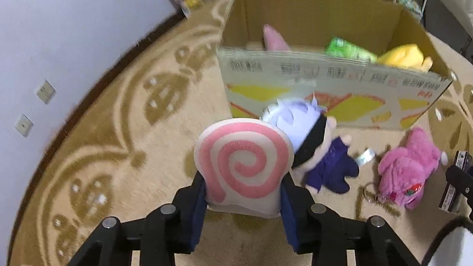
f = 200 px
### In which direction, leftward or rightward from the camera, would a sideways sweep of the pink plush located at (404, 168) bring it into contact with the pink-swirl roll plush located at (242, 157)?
Leftward

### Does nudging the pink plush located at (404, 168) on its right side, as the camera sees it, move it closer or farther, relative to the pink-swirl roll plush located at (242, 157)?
Closer

